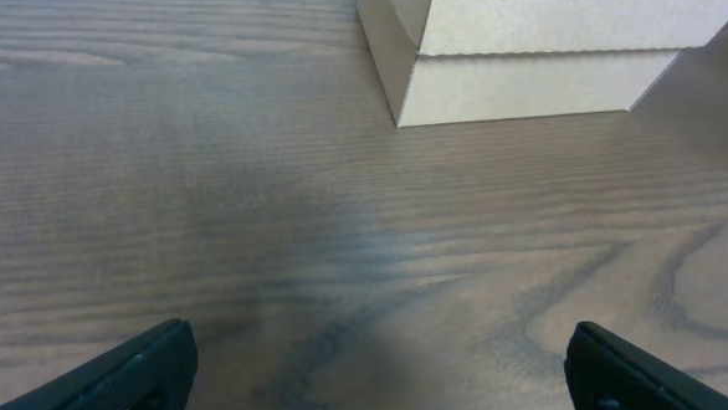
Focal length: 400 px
What's the camera depth reading for the spot at pixel [9, 372] in centimetres? About 16.5 centimetres.
Find how much deeper the spot at pixel [642, 144] is than the spot at pixel [30, 129] in this image. [centimetres] About 5.7 centimetres.
i need the depth for the spot at pixel [378, 331]
[centimetres] About 19.0 centimetres.
If I'm looking through this camera, how far away is the spot at pixel [95, 183] in centimetres? About 21.2 centimetres.
